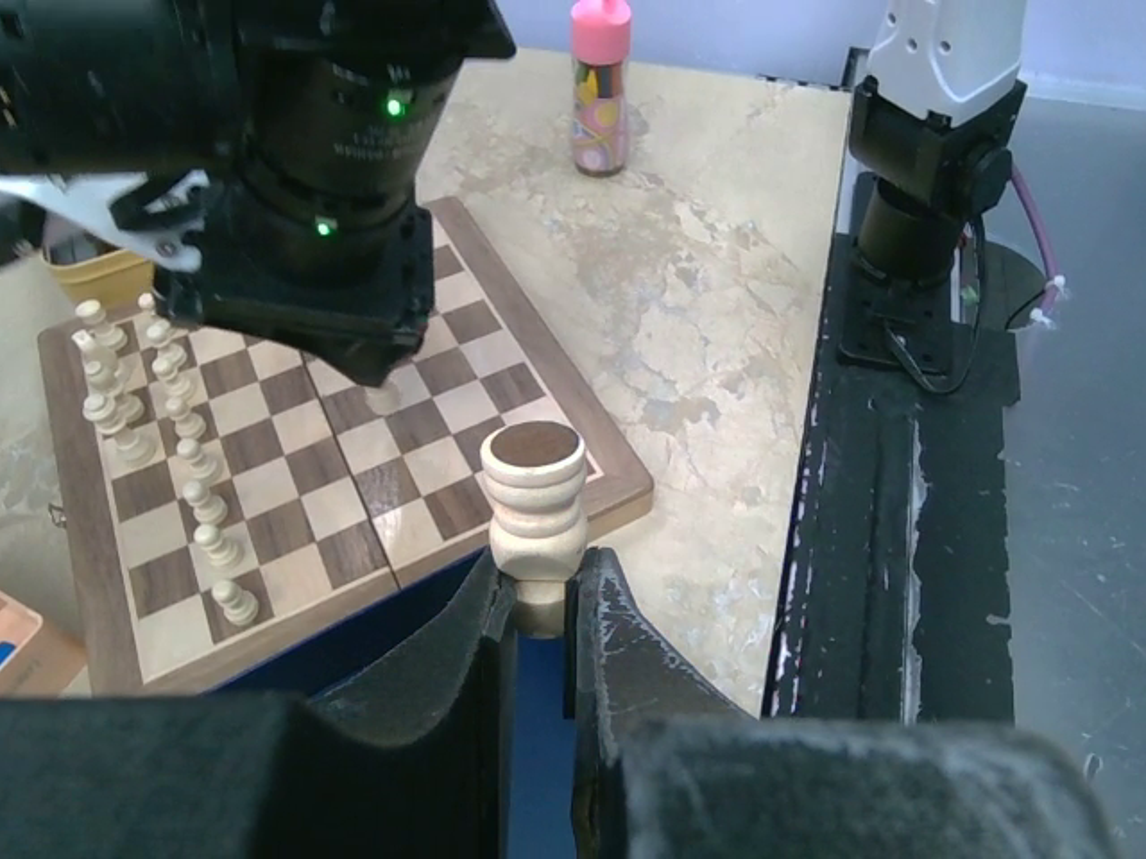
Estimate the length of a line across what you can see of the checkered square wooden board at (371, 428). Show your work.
Actual span ≈ 28.6 cm
Edges: (66, 528), (570, 363)
Apparent span = √((570 - 66)² + (528 - 363)²) = 530 px
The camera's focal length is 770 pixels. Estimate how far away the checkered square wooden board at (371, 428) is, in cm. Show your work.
Depth = focal length · actual span / apparent span = 770 · 28.6 / 530 = 41.6 cm
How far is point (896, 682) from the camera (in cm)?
37.0
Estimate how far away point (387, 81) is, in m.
0.202
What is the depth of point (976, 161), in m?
0.421
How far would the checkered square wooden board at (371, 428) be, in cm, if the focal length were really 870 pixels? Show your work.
Depth = focal length · actual span / apparent span = 870 · 28.6 / 530 = 46.9 cm
